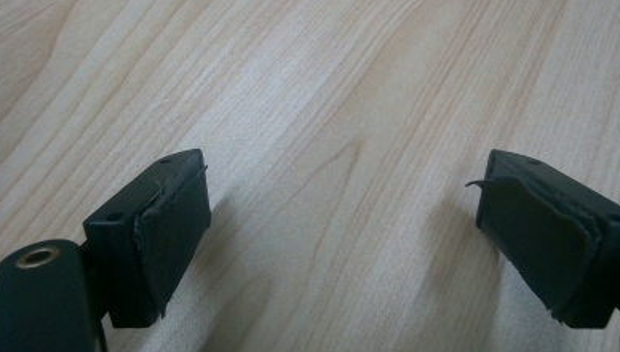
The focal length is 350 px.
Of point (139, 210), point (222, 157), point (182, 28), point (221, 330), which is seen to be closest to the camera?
point (139, 210)

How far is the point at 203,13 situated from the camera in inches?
5.44

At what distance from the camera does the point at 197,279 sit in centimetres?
9.6

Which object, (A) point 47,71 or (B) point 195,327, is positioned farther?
(A) point 47,71

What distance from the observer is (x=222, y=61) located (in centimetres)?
12.8

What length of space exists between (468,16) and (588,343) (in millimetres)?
118

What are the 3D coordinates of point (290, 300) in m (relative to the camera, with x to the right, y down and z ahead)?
(-0.005, 0.033, 0.093)

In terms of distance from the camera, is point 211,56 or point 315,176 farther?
point 211,56

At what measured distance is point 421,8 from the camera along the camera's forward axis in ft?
0.454

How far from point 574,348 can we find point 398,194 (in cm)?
5.9

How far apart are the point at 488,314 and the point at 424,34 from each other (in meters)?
0.101

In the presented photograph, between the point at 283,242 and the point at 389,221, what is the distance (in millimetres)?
31

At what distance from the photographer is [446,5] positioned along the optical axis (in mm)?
139

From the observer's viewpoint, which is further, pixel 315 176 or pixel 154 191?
pixel 315 176

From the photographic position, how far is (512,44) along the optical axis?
13.0 cm

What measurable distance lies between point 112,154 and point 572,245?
0.123 m

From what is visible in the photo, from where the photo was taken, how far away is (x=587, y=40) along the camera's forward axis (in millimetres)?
131

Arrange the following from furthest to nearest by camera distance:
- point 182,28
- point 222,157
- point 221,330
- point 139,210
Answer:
1. point 182,28
2. point 222,157
3. point 221,330
4. point 139,210

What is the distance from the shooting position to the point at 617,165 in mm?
108

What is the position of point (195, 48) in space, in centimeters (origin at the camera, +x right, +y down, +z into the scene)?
(-4.3, -4.8, 13.1)

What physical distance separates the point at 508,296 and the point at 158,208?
0.091m

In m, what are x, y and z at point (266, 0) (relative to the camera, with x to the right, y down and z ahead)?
(-0.018, -0.071, 0.141)

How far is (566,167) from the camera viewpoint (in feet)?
0.356
